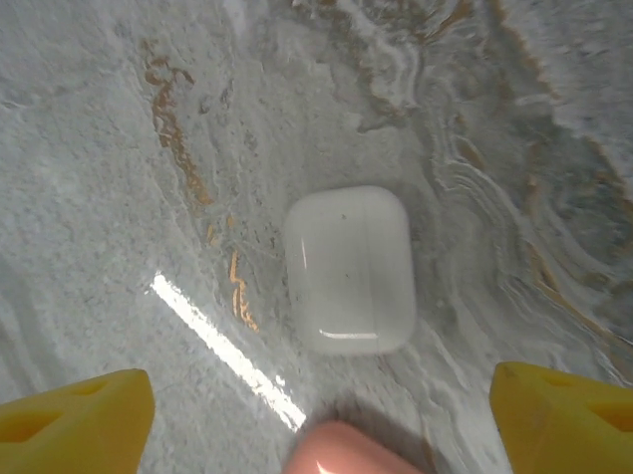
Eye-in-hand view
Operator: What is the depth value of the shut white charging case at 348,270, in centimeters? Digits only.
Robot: 13.3
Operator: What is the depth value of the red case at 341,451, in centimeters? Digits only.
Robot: 13.9
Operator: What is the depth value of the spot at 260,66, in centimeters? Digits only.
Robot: 15.2
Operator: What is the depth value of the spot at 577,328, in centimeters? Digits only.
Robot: 14.3
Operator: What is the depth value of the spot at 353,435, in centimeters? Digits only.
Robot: 14.4
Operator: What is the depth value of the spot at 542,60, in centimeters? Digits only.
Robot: 14.1
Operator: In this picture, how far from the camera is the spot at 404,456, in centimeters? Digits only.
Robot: 15.3
